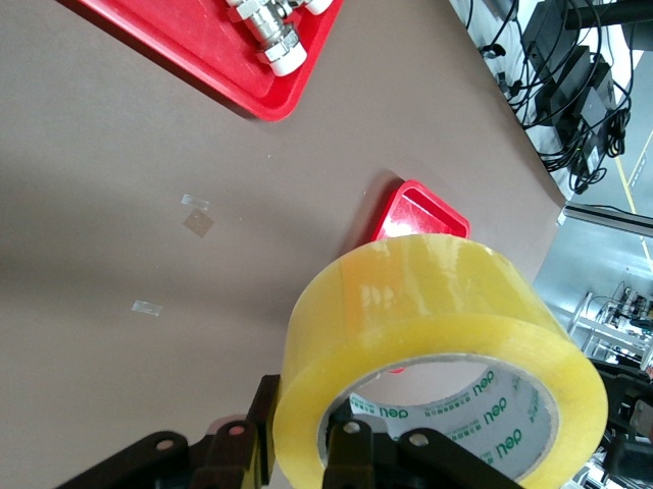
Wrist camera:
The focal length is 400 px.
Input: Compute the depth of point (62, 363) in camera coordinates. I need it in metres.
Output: 0.414 m, roughly.
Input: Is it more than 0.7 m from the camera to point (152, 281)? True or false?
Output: false
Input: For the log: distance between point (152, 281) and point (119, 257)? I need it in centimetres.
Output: I get 4.8 cm.
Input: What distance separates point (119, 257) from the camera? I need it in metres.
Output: 0.417 m, roughly.
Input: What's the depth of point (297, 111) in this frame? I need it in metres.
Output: I'd estimate 0.500 m.
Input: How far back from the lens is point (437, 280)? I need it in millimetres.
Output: The depth is 121 mm.
